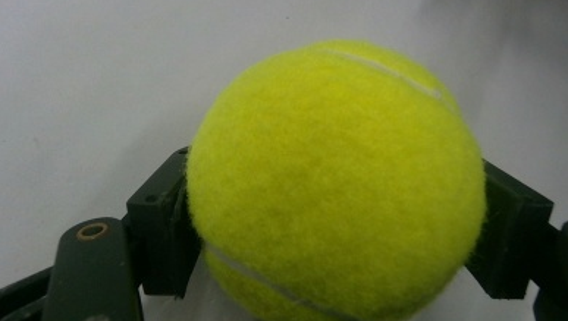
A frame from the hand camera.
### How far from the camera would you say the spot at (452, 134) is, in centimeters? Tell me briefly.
The estimated depth of the spot at (452, 134) from the camera is 4.7 cm.

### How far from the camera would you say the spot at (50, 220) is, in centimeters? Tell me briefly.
The estimated depth of the spot at (50, 220) from the camera is 9.4 cm.

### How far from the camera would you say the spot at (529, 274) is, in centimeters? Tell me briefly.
The estimated depth of the spot at (529, 274) from the camera is 7.4 cm.

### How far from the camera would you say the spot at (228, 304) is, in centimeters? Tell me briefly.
The estimated depth of the spot at (228, 304) from the camera is 9.5 cm.

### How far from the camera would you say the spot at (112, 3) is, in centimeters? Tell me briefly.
The estimated depth of the spot at (112, 3) from the camera is 12.2 cm.

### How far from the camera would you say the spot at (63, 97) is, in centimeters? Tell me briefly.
The estimated depth of the spot at (63, 97) from the camera is 10.7 cm.

